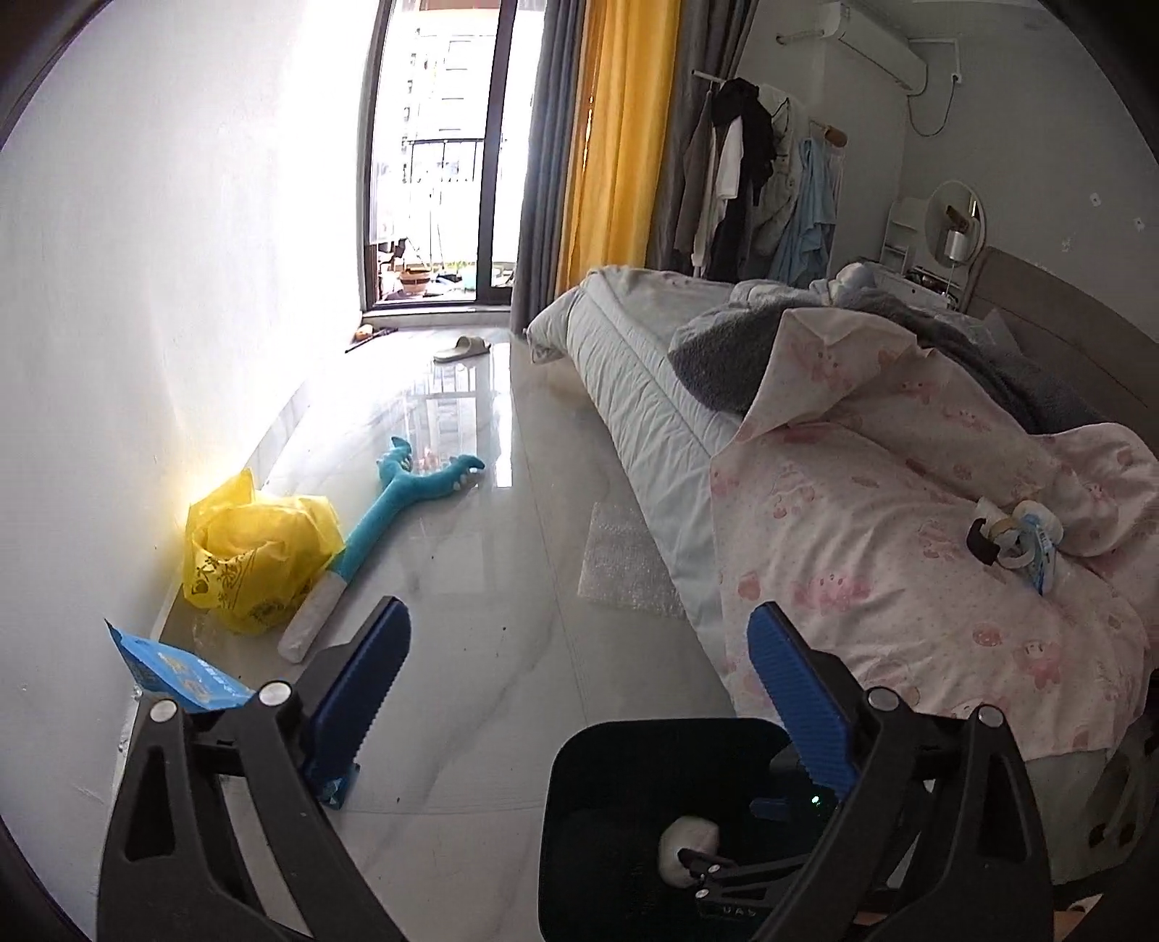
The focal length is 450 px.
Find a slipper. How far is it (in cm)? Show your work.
Pixel: (469, 345)
Edges: (433, 354), (485, 342)
Span in pixels = √((485 − 433)² + (354 − 342)²) = 53 px
Actual span ≈ 21.2 cm
Distance = focal length × actual span ÷ span in pixels = 450 × 21.2 ÷ 53 = 180.0 cm
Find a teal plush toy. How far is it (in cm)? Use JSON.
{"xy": [404, 488], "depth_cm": 91.9}
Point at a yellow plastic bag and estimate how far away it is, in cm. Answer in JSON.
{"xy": [255, 551], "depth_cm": 57.7}
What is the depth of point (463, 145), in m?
2.200
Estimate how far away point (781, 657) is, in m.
0.094
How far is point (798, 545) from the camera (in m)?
0.367
